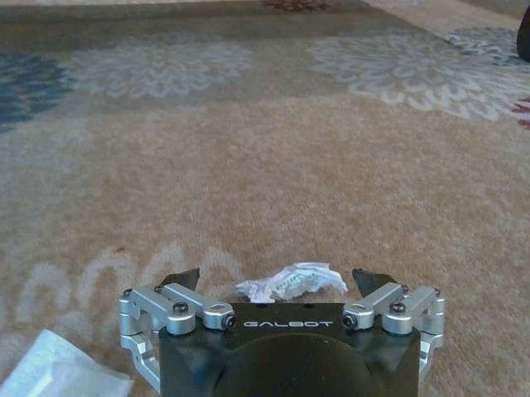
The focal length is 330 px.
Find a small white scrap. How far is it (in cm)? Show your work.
Pixel: (301, 277)
Edges: (236, 289), (340, 275)
Size in pixels = √((340 − 236)² + (289 − 275)²) = 105 px
True size ≈ 7.5 cm
Distance = focal length × true size / size in pixels = 330 × 7.5 / 105 = 23.6 cm
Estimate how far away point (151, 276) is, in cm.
24.8
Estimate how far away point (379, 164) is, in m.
0.363
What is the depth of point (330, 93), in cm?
49.5
